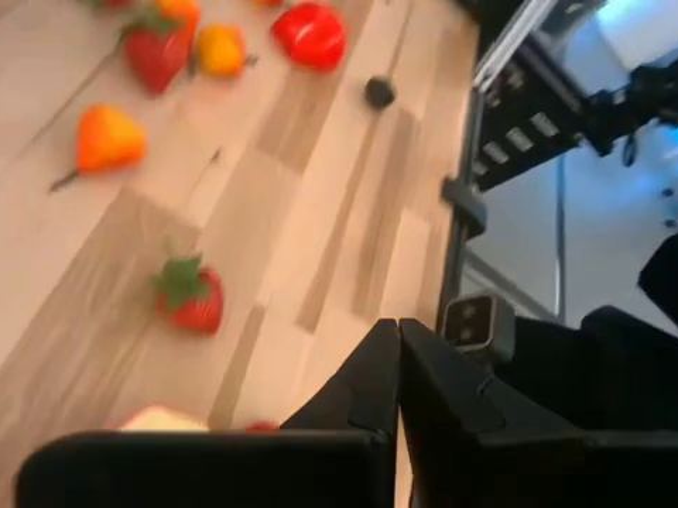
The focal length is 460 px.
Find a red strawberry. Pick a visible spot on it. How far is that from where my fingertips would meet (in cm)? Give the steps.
Where the fingertips would meet: pixel (404, 338), depth ≈ 11.0 cm
Red strawberry: pixel (191, 289), depth ≈ 20.9 cm
Ahead = object depth − fingertip depth = 20.9 − 11.0 = 9.9 cm
Right of the fingertips ≈ -8.8 cm
Down from the fingertips ≈ -0.5 cm
Straight-line distance = √(ahead² + right² + down²) = √(9.9² + (-8.8)² + (-0.5)²) = 13.3 cm
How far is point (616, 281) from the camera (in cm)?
249.0
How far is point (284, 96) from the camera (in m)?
0.325
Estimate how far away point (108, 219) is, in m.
0.226
